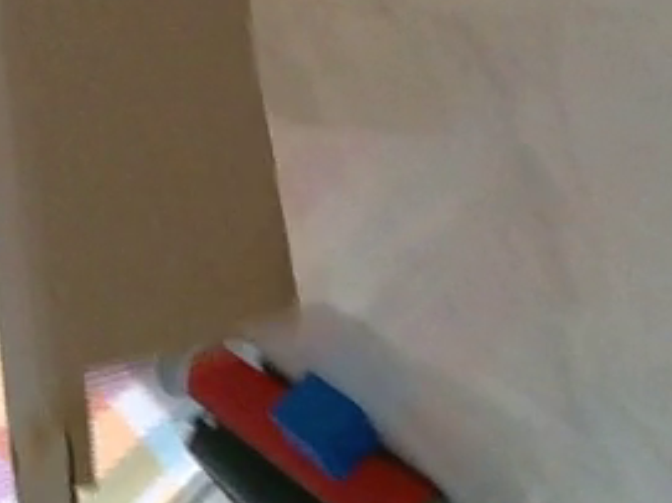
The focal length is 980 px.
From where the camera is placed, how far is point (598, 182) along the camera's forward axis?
0.660 ft

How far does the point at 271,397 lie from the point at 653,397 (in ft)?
1.112

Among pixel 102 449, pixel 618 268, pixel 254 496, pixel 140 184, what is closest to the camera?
pixel 140 184

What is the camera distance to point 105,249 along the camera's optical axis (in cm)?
11.6

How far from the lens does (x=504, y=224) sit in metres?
0.243

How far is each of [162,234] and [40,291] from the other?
0.057ft

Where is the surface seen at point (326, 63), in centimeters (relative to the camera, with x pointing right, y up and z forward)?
(-0.3, 4.8, 24.8)

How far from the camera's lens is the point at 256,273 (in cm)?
11.2

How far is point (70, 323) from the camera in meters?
0.115

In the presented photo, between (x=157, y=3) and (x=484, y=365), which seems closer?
(x=157, y=3)

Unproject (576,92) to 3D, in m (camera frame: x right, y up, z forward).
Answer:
(0.044, 0.030, 0.184)

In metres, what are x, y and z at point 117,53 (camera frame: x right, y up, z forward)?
(-0.028, 0.026, 0.122)

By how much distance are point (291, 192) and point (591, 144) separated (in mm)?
162

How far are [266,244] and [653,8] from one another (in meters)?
0.080

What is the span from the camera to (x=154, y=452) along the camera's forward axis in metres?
0.910

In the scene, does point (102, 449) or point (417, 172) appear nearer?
point (417, 172)

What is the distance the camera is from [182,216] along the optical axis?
11.5 centimetres

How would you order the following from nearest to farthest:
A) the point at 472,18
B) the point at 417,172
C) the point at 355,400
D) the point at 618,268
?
the point at 472,18 < the point at 618,268 < the point at 417,172 < the point at 355,400

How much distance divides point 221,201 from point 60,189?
22 millimetres

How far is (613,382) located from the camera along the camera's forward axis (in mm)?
265

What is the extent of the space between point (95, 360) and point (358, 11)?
0.128 metres

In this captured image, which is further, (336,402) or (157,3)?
(336,402)

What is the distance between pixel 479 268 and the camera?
274mm
